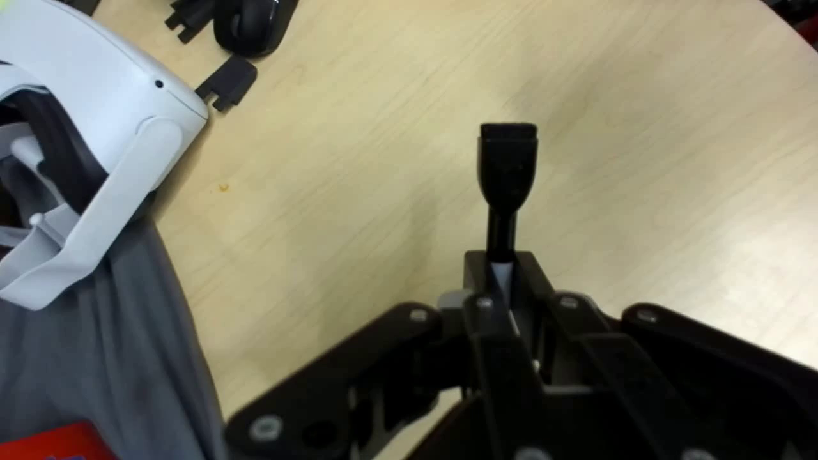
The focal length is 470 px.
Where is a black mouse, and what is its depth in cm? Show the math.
Position in the image: (251, 21)
Opposite edges: (214, 28), (286, 28)
Apparent span = 286 - 214 = 72 px
Actual span: about 5.7 cm
Distance = focal length * actual span / apparent span = 470 * 5.7 / 72 = 37.2 cm
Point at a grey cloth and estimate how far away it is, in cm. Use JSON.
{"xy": [103, 365], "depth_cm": 34.4}
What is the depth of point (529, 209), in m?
0.348
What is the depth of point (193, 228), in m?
0.381
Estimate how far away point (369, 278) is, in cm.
35.5
